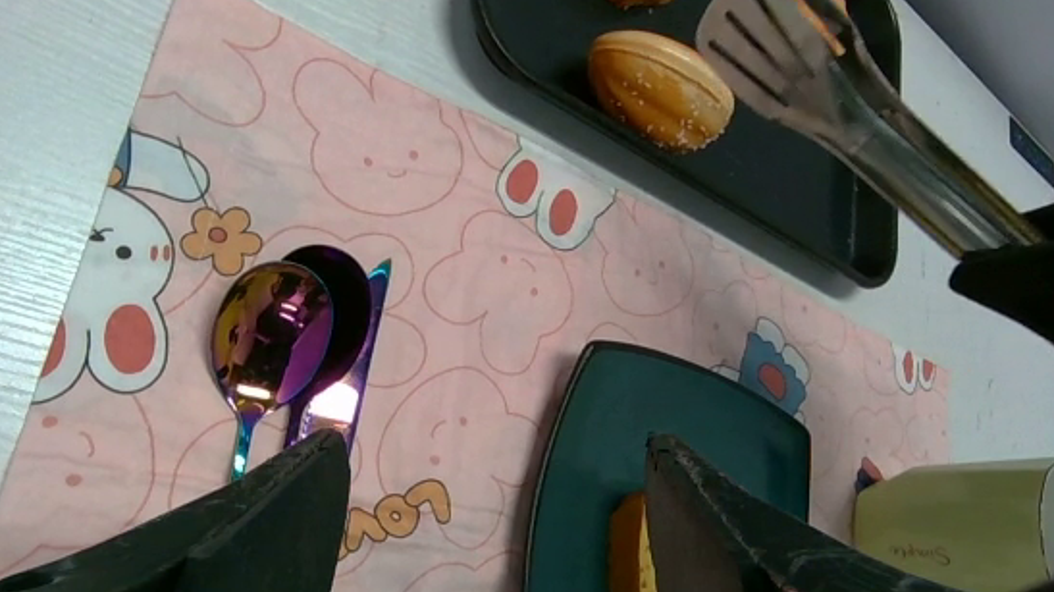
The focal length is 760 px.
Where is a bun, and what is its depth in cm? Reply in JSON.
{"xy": [661, 87], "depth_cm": 35.2}
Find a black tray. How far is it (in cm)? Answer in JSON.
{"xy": [536, 0], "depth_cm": 37.4}
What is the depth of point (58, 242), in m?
0.239
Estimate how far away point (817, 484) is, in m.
0.456
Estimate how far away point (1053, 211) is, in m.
0.306
